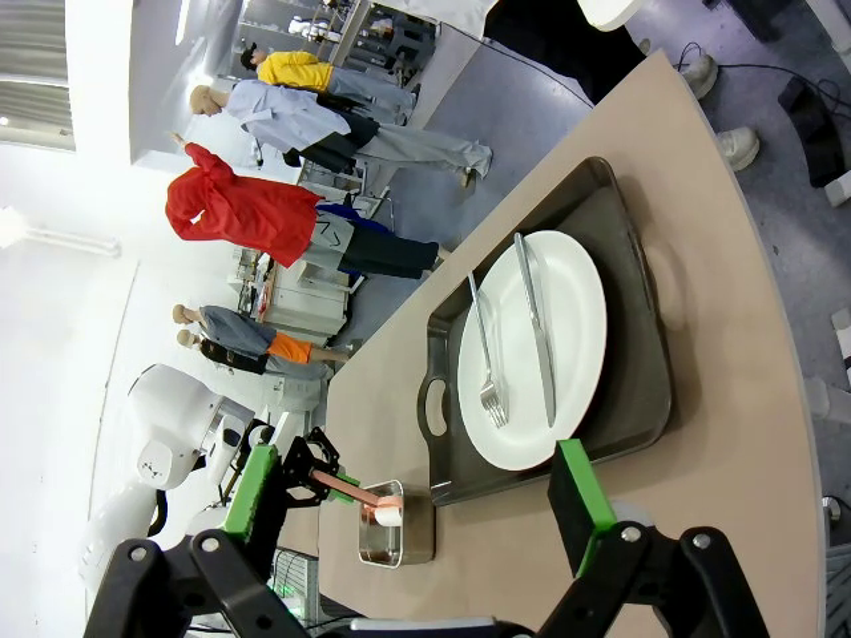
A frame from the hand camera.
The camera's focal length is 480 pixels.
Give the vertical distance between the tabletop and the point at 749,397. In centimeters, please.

0.0

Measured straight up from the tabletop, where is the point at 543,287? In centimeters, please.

1.6

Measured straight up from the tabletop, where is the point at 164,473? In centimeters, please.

37.5

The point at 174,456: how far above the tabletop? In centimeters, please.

36.3

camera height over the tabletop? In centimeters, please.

32.4

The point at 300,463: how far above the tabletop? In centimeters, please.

18.5

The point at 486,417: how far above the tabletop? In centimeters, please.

1.7

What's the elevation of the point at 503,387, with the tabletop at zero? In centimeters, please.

1.5

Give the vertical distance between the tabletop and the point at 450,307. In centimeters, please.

1.9

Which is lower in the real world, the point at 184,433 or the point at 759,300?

point at 759,300

